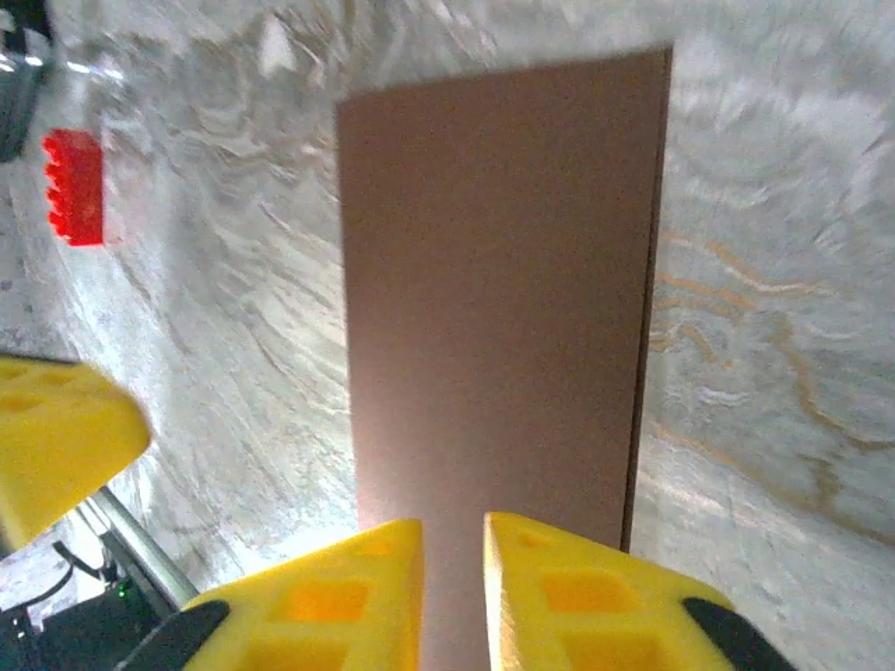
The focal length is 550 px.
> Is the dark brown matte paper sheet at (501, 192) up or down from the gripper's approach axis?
Up.
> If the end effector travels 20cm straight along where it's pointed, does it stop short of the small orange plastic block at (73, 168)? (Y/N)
Y.
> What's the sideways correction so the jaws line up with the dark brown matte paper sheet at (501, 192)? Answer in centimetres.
Right by 1.1cm.
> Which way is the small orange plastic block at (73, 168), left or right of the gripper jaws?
Left.
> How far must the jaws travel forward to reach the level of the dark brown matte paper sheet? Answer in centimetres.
Around 5.8cm.
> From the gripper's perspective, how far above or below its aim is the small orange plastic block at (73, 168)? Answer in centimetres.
Up by 2.5cm.
